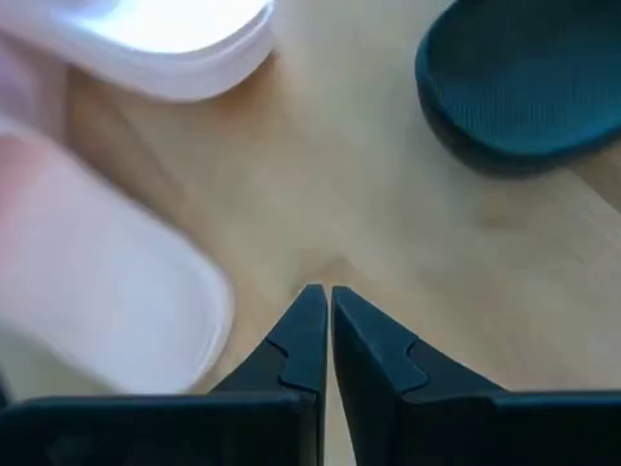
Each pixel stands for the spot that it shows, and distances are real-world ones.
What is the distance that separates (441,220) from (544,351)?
0.062m

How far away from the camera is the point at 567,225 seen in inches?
6.29

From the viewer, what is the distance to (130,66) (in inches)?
6.90

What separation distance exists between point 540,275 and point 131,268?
0.174m

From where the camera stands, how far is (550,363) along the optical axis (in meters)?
0.158

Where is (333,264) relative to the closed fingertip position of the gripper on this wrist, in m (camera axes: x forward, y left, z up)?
(0.083, -0.003, 0.004)

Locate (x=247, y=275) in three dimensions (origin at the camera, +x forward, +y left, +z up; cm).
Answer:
(20.8, 3.1, -2.1)

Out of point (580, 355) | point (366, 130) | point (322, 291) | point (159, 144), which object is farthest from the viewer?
point (159, 144)

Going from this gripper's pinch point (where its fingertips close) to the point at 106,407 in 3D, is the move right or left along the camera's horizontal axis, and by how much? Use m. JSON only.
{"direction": "left", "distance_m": 0.024}

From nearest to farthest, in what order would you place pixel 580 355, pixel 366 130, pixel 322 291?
1. pixel 322 291
2. pixel 580 355
3. pixel 366 130

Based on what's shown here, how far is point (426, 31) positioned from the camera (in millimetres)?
184

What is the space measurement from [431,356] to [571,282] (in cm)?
11.7

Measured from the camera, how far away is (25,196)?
195 millimetres

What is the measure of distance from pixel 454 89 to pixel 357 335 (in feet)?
0.427

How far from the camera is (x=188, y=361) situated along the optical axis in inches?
7.69

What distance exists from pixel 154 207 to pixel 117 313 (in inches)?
2.53

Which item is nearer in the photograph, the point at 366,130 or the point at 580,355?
the point at 580,355

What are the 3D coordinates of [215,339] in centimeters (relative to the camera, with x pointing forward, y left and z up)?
(19.7, 4.5, -5.0)

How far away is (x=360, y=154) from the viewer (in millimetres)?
191

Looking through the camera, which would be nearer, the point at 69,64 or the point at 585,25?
the point at 585,25

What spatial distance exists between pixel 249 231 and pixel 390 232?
2.76 inches

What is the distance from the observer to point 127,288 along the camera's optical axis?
19.4cm

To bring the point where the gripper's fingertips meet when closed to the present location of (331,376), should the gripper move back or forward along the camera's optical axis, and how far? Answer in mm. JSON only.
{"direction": "forward", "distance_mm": 77}

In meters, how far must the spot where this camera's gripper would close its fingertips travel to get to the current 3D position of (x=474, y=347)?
0.087

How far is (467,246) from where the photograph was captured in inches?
6.77

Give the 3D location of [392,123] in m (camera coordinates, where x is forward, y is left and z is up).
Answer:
(0.187, -0.036, 0.048)

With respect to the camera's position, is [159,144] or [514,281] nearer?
[514,281]
